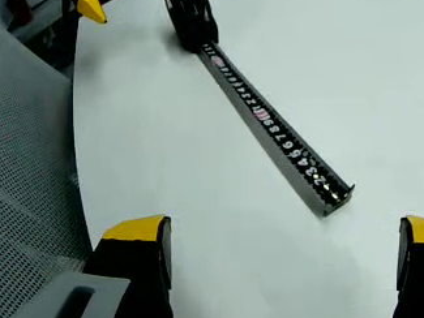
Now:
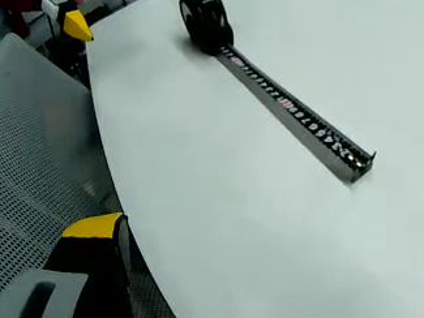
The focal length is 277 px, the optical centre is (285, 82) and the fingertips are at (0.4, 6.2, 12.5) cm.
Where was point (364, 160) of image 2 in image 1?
[342, 191]
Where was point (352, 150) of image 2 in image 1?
[329, 178]
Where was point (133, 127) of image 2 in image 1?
[105, 128]
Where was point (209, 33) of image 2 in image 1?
[192, 28]
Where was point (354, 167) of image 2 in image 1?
[327, 199]
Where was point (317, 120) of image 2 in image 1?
[294, 137]
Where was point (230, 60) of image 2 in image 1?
[210, 59]
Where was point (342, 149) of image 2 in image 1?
[317, 175]
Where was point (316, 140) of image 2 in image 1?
[288, 162]
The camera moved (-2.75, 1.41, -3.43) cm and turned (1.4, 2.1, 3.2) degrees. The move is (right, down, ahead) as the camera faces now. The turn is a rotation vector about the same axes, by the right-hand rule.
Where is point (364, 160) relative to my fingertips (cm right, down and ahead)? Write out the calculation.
In image 1: (342, 191)
Lens distortion: too large to triangulate
Depth by eye ≈ 21.0 cm
Right of the camera ≈ 6.3 cm
Down from the camera ≈ 6.2 cm
Offset = (right, down, depth) - fingertips = (6.3, 6.2, 21.0) - (0.4, 6.2, 12.5) = (5.9, 0.0, 8.5) cm
Between the fingers? no
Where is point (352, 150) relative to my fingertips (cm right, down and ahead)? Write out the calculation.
In image 1: (329, 178)
Lens distortion: small
Corrected for the turn = (329, 178) rotated by (-1.4, -2.1, -3.2) degrees = (324, 183)
Shift in y = 183 - 150 = 33 px
Pixels from centre = 183 - 82 = 101 px
Depth = (focal length × move down - pixels from centre × move ahead) / shift = (277 × 1.41 - 101 × (-3.43)) / 33 = (390.57 - (-346.43)) / 33 = 737 / 33 = 22.3 cm
Right of the camera ≈ 5.6 cm
Down from the camera ≈ 5.7 cm
Offset = (right, down, depth) - fingertips = (5.6, 5.7, 22.3) - (0.4, 6.2, 12.5) = (5.2, -0.5, 9.8) cm
Between the fingers? no
